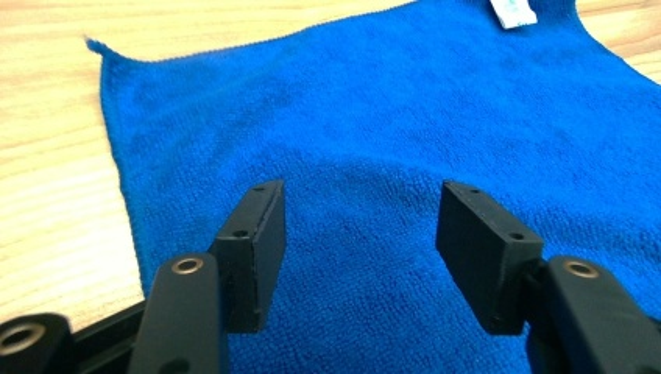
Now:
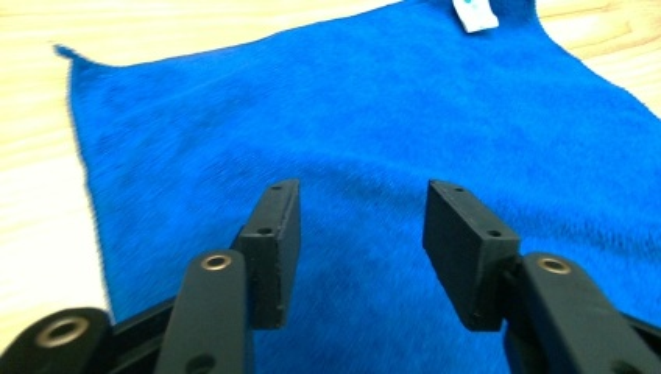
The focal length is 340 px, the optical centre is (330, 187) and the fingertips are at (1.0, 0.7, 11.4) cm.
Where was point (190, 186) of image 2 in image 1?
[228, 189]
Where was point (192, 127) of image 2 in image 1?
[229, 126]
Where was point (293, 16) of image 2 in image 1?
[324, 9]
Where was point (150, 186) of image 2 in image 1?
[188, 189]
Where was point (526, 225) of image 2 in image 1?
[577, 235]
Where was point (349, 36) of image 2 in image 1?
[383, 32]
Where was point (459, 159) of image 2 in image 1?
[501, 164]
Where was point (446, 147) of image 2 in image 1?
[488, 150]
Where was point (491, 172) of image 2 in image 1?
[536, 177]
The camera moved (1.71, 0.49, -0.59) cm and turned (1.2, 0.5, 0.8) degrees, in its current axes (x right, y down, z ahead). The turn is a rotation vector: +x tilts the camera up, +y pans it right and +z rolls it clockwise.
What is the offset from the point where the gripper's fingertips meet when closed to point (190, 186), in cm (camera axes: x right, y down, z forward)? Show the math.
Same point in image 1: (228, 189)
Lens distortion: small
Without the rotation = (228, 189) rotated by (-1.2, -0.5, -0.8) degrees = (225, 198)
Shift in x = 225 - 190 = 35 px
Pixels from centre = 225 - 330 = -105 px
Depth = (focal length × move right - pixels from centre × move ahead) / shift = (340 × 1.71 - (-105) × (-0.59)) / 35 = (581.4 - 61.95) / 35 = 519.45 / 35 = 14.8 cm
Right of the camera = (x - centre x) × depth / focal length = (190 - 330) × 14.8 / 340 = -6.1 cm
Down from the camera = (y - centre y) × depth / focal length = (186 - 187) × 14.8 / 340 = 0.0 cm
From the fingertips = (right, down, depth) - fingertips = (-6.1, 0.0, 14.8) - (1.0, 0.7, 11.4) = (-7.1, -0.7, 3.4) cm
If I closed now, would that point be between the fingertips? no
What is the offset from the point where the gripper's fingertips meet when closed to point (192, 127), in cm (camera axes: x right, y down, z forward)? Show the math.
Same point in image 1: (229, 126)
Lens distortion: small
Without the rotation = (229, 126) rotated by (-1.2, -0.5, -0.8) degrees = (225, 135)
Shift in x = 225 - 192 = 33 px
Pixels from centre = 225 - 330 = -105 px
Depth = (focal length × move right - pixels from centre × move ahead) / shift = (340 × 1.71 - (-105) × (-0.59)) / 33 = (581.4 - 61.95) / 33 = 519.45 / 33 = 15.7 cm
Right of the camera = (x - centre x) × depth / focal length = (192 - 330) × 15.7 / 340 = -6.4 cm
Down from the camera = (y - centre y) × depth / focal length = (127 - 187) × 15.7 / 340 = -2.8 cm
From the fingertips = (right, down, depth) - fingertips = (-6.4, -2.8, 15.7) - (1.0, 0.7, 11.4) = (-7.4, -3.5, 4.3) cm
If I closed now, would that point be between the fingertips? no
